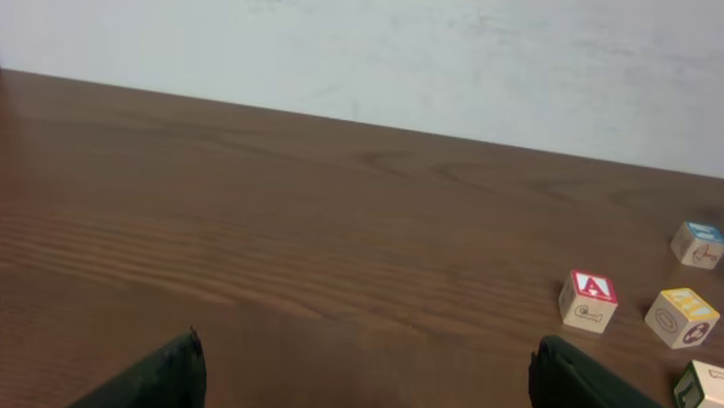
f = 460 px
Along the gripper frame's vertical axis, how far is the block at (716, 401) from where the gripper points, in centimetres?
Down 15.0 cm.
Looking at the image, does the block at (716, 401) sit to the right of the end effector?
Yep.
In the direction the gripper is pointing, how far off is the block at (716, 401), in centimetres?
11.4 cm.
